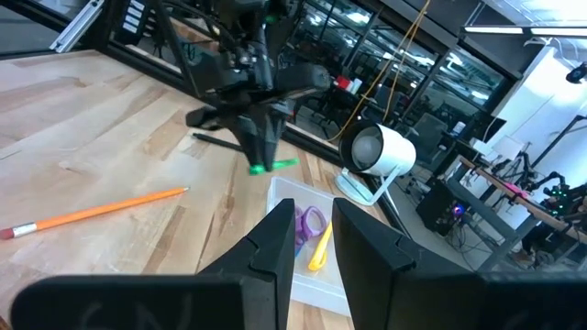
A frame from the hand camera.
Prompt: If columns are counted from the image's left edge, is the purple-handled scissors @ x=306, y=233's column number minus the orange pencil @ x=31, y=227's positive or negative?
Response: Positive.

Prompt: Consider two statements: the green pen @ x=258, y=169 is to the right of the orange pencil @ x=31, y=227, and the green pen @ x=258, y=169 is to the left of the orange pencil @ x=31, y=227. Which statement holds, the second claim or the first claim?
Response: The first claim.

